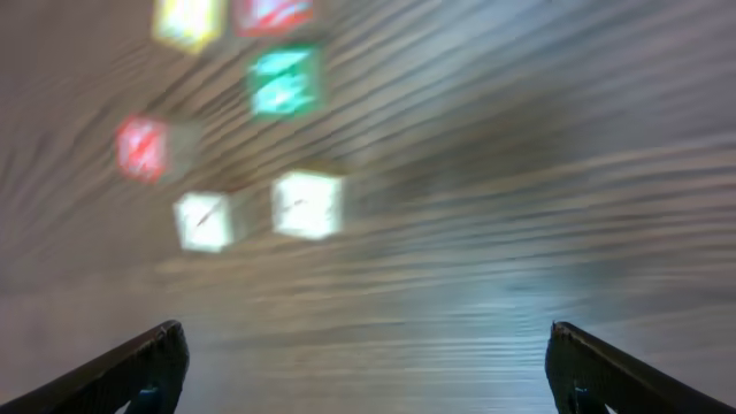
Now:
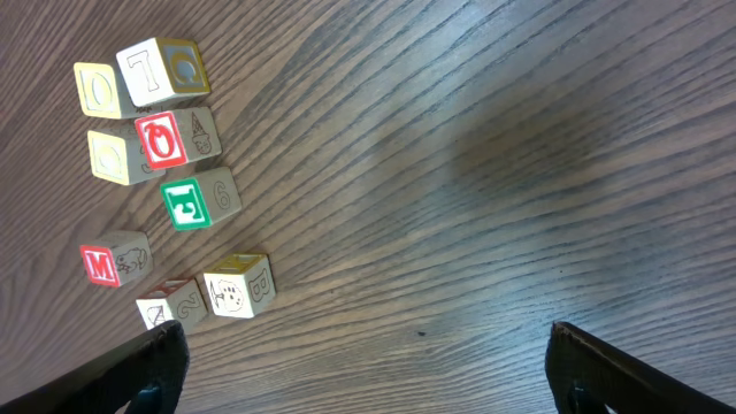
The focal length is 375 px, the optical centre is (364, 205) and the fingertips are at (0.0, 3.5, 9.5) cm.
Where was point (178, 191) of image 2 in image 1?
[273, 67]
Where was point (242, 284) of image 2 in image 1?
[325, 196]
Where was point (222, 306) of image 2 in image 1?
[286, 222]
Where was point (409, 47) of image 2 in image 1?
out of view
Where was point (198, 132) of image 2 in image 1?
out of view
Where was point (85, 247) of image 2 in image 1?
[121, 130]
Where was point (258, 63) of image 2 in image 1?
out of view
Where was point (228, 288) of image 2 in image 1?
[301, 200]
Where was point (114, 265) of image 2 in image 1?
[153, 156]
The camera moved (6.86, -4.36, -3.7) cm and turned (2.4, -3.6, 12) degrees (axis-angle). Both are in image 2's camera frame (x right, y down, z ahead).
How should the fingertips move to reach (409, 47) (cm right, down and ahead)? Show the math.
In image 1: out of view, so can't triangulate
Estimated depth ≈ 17.9 cm
Right of the camera = (x - centre x) * depth / focal length = (409 - 364) * 17.9 / 375 = 2.1 cm
Down from the camera = (y - centre y) * depth / focal length = (47 - 205) * 17.9 / 375 = -7.5 cm
Offset = (right, down, depth) - fingertips = (2.1, -7.5, 17.9) - (0.0, 3.5, 9.5) = (2.1, -11.0, 8.4) cm
If I closed now, would that point be between the fingertips? no
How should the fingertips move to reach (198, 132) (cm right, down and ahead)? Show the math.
In image 1: out of view, so can't triangulate
Estimated depth ≈ 21.6 cm
Right of the camera = (x - centre x) * depth / focal length = (198 - 364) * 21.6 / 375 = -9.6 cm
Down from the camera = (y - centre y) * depth / focal length = (132 - 205) * 21.6 / 375 = -4.2 cm
Offset = (right, down, depth) - fingertips = (-9.6, -4.2, 21.6) - (0.0, 3.5, 9.5) = (-9.6, -7.7, 12.1) cm
If I closed now, would that point be between the fingertips? no
